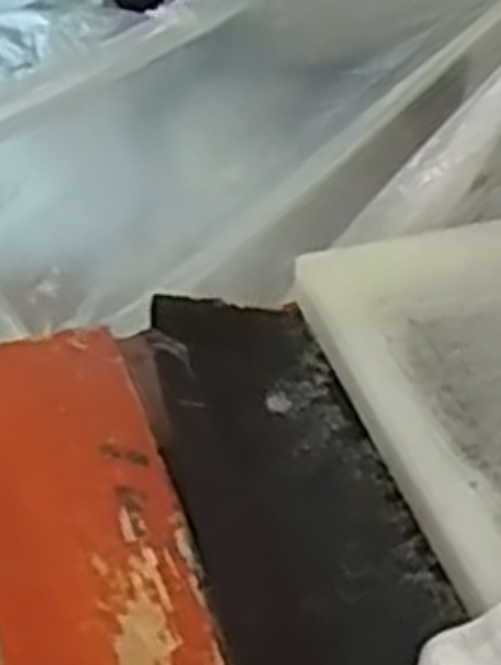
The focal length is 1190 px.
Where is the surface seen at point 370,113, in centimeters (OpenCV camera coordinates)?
(9.7, -17.7, 94.8)

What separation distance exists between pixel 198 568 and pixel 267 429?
12.5 cm

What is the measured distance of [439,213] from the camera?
914 mm

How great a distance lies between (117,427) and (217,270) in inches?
12.18

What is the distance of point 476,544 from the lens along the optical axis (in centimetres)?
66.3

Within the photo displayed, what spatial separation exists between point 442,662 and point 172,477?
0.199 meters

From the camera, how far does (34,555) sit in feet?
2.196

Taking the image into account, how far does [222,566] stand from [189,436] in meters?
0.107

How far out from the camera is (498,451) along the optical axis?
71.9 cm

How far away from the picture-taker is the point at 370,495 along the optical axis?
733mm

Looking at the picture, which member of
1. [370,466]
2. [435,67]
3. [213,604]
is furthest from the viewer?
[435,67]

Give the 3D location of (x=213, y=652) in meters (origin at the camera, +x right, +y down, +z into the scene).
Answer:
(-0.018, 0.161, 0.616)

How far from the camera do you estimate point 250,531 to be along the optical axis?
0.692 m

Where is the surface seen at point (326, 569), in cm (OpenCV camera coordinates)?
(4.3, 13.2, 67.5)

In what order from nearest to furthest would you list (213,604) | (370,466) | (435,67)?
1. (213,604)
2. (370,466)
3. (435,67)

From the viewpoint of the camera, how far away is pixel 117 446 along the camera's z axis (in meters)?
0.725

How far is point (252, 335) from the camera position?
808 millimetres

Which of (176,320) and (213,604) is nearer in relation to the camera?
(213,604)

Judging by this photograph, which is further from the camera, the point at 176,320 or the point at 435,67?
the point at 435,67

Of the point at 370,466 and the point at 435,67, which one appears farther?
the point at 435,67

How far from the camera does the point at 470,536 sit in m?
0.668

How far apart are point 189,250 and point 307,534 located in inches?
15.73

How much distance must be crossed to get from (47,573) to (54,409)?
12.2cm
